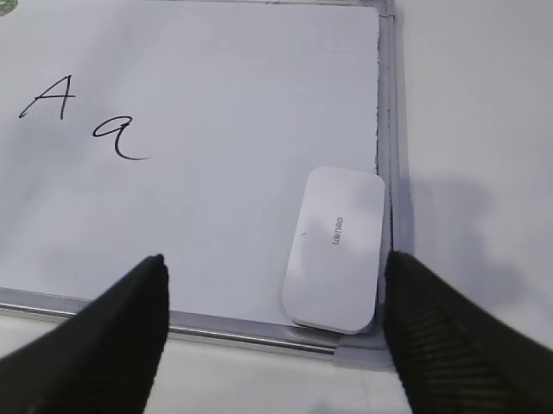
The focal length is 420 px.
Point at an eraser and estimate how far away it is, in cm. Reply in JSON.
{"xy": [336, 248], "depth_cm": 30.5}
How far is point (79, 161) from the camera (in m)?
0.406
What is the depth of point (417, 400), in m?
0.099
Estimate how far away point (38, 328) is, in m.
0.318
